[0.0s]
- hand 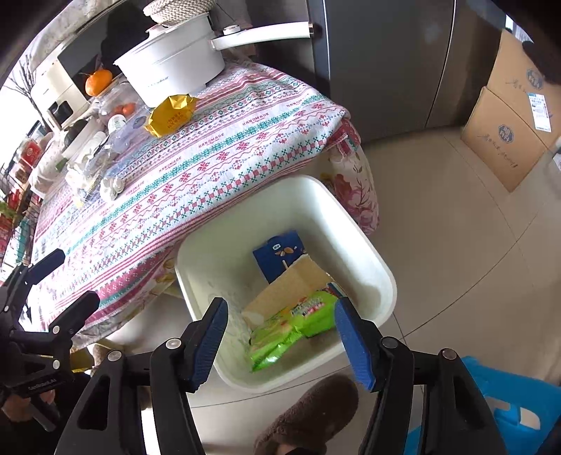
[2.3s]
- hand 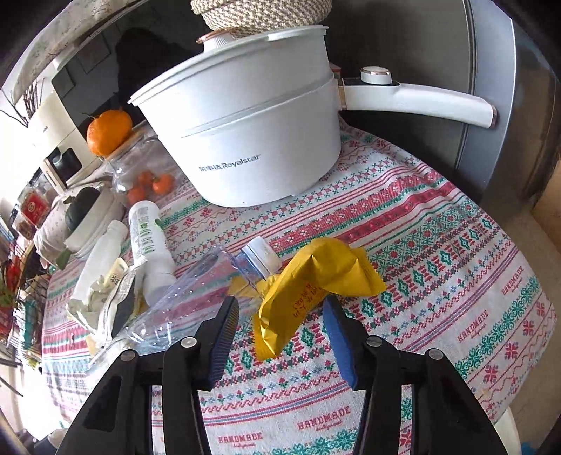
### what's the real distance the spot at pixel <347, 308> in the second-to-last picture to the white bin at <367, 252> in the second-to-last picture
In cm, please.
The actual distance between the spot at pixel <347, 308> in the second-to-last picture and the white bin at <367, 252> in the second-to-last picture is close to 14.9cm.

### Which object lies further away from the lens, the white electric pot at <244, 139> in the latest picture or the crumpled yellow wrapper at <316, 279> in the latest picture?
Of the white electric pot at <244, 139> in the latest picture and the crumpled yellow wrapper at <316, 279> in the latest picture, the more remote from the camera is the white electric pot.

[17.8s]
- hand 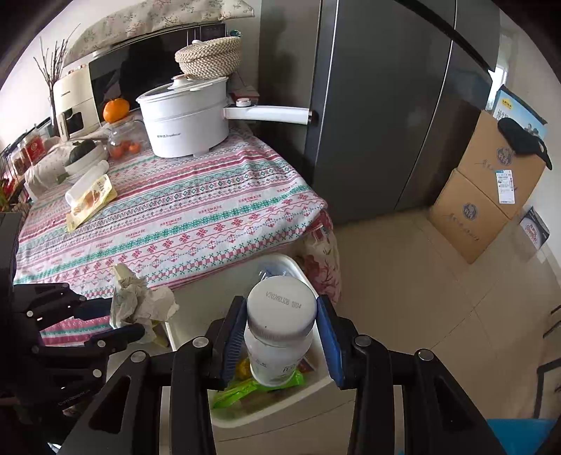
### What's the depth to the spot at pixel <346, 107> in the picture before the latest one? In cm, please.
The depth of the spot at pixel <346, 107> in the picture before the latest one is 19.4cm.

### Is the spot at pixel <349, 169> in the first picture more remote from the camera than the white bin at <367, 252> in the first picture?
yes

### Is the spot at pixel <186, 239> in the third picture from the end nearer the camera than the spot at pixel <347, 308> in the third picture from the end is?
no

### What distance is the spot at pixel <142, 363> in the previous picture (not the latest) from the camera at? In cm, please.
The camera is separated from the spot at pixel <142, 363> in the previous picture (not the latest) by 6.3cm.

